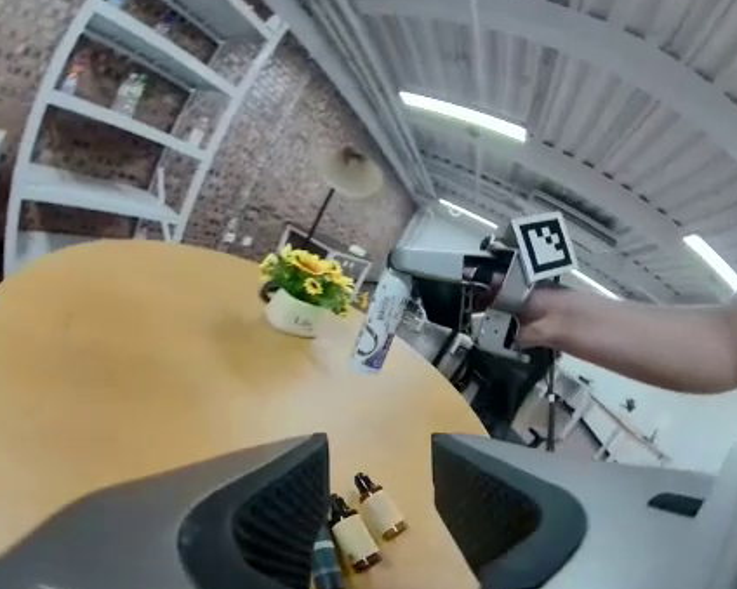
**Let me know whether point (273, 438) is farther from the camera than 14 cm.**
Yes.

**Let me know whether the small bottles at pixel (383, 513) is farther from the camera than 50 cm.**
No.

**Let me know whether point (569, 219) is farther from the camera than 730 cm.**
No.

